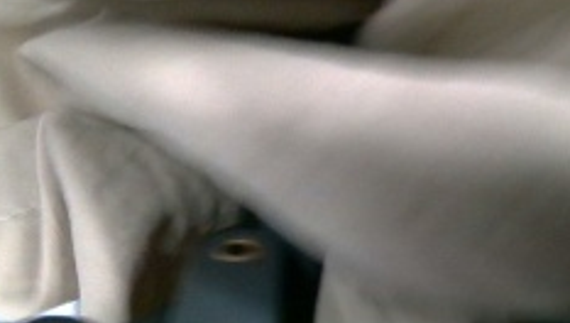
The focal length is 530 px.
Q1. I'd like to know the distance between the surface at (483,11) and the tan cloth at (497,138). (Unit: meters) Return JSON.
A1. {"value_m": 0.022}

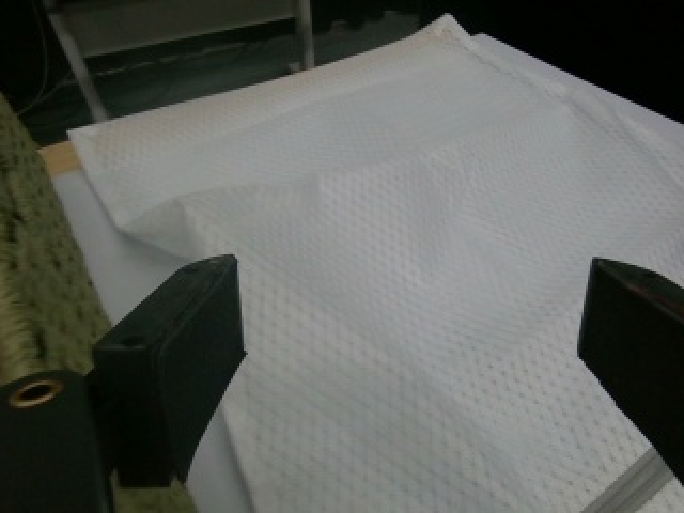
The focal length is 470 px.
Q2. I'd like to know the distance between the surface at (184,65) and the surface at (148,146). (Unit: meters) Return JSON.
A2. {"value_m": 1.717}

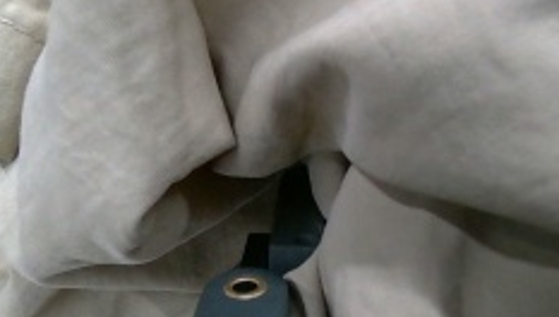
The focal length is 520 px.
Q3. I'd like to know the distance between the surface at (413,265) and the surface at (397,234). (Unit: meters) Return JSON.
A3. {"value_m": 0.005}

